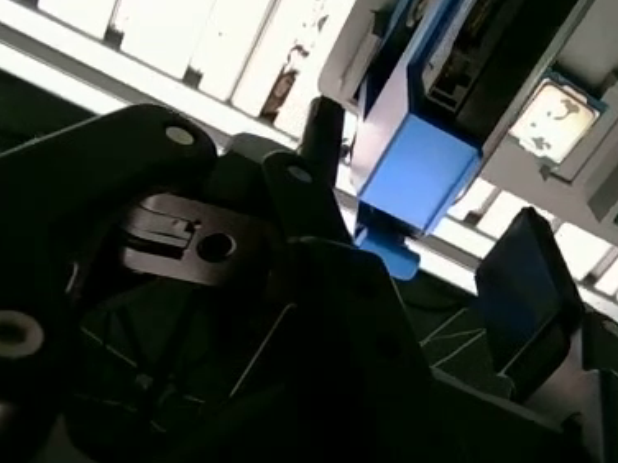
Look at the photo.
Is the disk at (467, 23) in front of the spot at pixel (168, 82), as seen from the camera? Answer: yes
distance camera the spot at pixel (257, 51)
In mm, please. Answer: about 313 millimeters
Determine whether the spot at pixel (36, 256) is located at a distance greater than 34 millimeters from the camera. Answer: yes
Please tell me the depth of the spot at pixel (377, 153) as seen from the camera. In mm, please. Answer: about 165 millimeters
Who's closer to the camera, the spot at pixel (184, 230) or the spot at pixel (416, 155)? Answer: the spot at pixel (184, 230)
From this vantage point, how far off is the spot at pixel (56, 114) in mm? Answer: about 1261 millimeters
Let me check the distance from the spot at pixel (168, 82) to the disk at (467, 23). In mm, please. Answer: about 208 millimeters
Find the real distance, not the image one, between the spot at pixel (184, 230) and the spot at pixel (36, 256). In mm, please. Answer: about 32 millimeters
